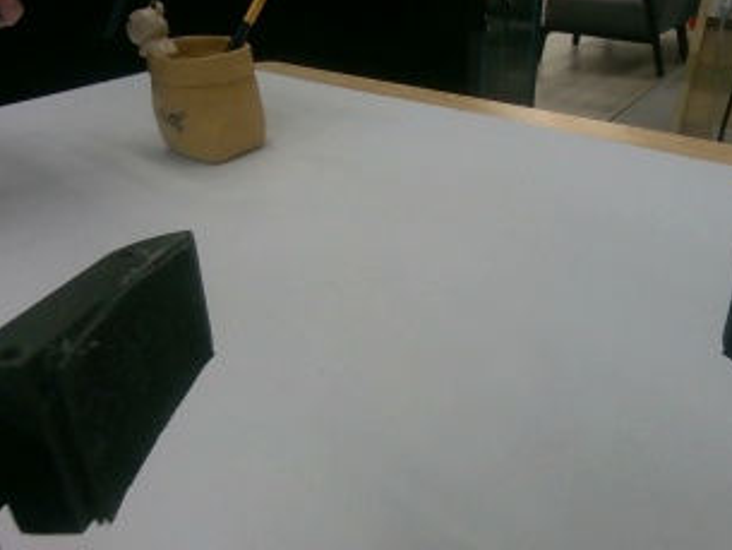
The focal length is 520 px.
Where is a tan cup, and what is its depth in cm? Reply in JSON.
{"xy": [207, 106], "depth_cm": 36.8}
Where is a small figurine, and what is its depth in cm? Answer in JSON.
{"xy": [147, 25], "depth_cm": 35.8}
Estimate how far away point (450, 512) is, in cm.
16.2
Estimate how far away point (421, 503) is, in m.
0.164
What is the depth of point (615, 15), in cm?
300.1
